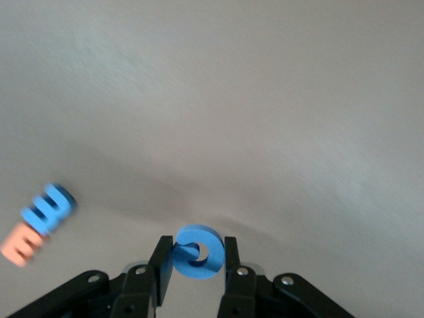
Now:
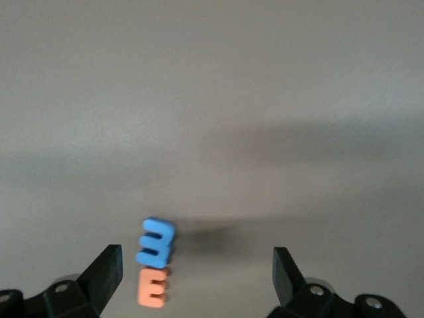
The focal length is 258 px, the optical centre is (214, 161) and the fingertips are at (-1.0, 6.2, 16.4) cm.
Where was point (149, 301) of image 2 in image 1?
[13, 255]
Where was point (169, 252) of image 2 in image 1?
[56, 225]
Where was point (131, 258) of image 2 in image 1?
[17, 208]
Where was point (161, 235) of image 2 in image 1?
[57, 205]
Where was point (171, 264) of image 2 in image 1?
[52, 235]
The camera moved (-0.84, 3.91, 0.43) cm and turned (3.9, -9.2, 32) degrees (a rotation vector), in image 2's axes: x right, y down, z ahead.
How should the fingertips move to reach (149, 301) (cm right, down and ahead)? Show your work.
Same point in image 1: (13, 255)
Lens distortion: small
Without the rotation = (13, 255) rotated by (-3.9, 9.2, -32) degrees = (142, 344)
Parallax in y = 344 − 301 = 43 px
Pixels from centre = 344 − 161 = 183 px
Depth = (focal length × move down − pixels from centre × move ahead) ÷ parallax = (258 × 3.91 − 183 × 0.43) ÷ 43 = (1008.78 − 78.69) ÷ 43 = 930.09 ÷ 43 = 21.6 cm
Right of the camera = (x − centre x) × depth ÷ focal length = (149 − 214) × 21.6 ÷ 258 = -5.4 cm
Down from the camera = (y − centre y) × depth ÷ focal length = (301 − 161) × 21.6 ÷ 258 = 11.7 cm
From the fingertips = (right, down, depth) − fingertips = (-5.4, 11.7, 21.6) − (-1.0, 6.2, 16.4) = (-4.4, 5.5, 5.2) cm
Between the fingers? no
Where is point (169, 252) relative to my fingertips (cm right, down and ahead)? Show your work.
Same point in image 1: (56, 225)
Lens distortion: small
Without the rotation = (56, 225) rotated by (-3.9, 9.2, -32) degrees = (161, 299)
Parallax in y = 299 − 252 = 47 px
Pixels from centre = 299 − 161 = 138 px
Depth = (focal length × move down − pixels from centre × move ahead) ÷ parallax = (258 × 3.91 − 138 × 0.43) ÷ 47 = (1008.78 − 59.34) ÷ 47 = 949.44 ÷ 47 = 20.2 cm
Right of the camera = (x − centre x) × depth ÷ focal length = (169 − 214) × 20.2 ÷ 258 = -3.5 cm
Down from the camera = (y − centre y) × depth ÷ focal length = (252 − 161) × 20.2 ÷ 258 = 7.1 cm
From the fingertips = (right, down, depth) − fingertips = (-3.5, 7.1, 20.2) − (-1.0, 6.2, 16.4) = (-2.5, 0.9, 3.8) cm
Between the fingers? no
